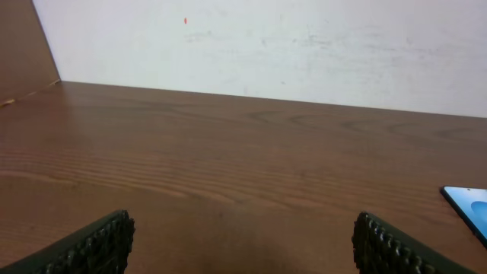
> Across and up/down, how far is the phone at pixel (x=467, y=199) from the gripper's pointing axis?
right by 30.8 centimeters, then down by 15.3 centimeters
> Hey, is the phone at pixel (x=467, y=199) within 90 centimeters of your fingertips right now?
yes
